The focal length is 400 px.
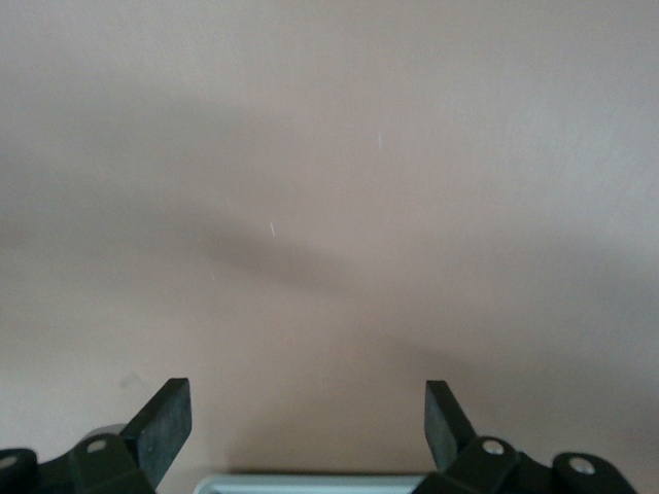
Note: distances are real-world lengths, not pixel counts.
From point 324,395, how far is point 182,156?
21.1cm

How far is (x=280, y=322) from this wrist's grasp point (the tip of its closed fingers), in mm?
144

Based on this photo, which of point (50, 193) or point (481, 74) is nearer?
point (481, 74)

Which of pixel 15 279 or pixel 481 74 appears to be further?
pixel 15 279

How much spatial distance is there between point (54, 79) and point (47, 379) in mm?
240

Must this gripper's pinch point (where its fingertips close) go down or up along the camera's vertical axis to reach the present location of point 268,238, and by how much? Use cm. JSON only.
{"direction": "up", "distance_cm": 7.2}

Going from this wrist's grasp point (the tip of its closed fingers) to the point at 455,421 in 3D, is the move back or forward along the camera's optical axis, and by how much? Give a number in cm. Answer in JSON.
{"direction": "back", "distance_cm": 4.4}

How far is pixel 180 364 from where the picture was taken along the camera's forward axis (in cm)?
32.2

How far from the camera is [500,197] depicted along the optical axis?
0.267 metres

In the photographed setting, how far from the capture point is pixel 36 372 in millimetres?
333

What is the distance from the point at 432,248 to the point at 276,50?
0.166 m

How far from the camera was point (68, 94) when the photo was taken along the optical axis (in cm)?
26.7

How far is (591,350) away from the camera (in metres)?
0.294

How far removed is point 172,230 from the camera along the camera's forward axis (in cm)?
29.0

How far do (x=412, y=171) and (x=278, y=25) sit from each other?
0.125 metres

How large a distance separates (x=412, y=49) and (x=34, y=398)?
0.408 meters

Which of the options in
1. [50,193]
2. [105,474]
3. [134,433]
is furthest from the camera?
[50,193]

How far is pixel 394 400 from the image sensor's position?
31.7cm

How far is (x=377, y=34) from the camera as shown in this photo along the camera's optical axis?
24.5cm

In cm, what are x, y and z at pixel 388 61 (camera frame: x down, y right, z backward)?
(-11.9, 3.5, -24.9)

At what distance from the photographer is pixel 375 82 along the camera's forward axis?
0.253m

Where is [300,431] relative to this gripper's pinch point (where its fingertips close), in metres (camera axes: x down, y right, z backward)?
(0.088, -0.017, -0.168)

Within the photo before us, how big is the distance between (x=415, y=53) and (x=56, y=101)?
0.793 ft

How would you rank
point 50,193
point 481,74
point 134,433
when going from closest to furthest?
point 134,433 → point 481,74 → point 50,193

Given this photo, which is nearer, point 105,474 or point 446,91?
point 105,474

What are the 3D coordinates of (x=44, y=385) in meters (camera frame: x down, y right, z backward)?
(0.114, -0.245, -0.337)

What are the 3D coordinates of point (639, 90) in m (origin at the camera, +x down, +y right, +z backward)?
(-0.099, 0.189, -0.244)
